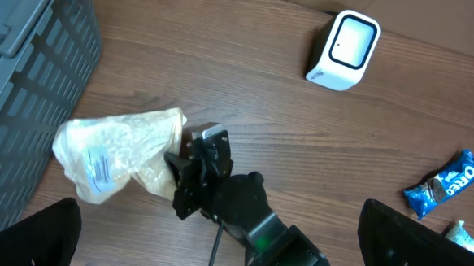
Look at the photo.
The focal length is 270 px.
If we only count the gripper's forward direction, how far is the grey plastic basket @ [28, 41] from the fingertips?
12.7 cm
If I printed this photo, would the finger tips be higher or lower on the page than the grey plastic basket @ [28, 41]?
Lower
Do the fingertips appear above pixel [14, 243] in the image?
Yes
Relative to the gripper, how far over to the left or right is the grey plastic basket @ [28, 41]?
Left 13.8 cm
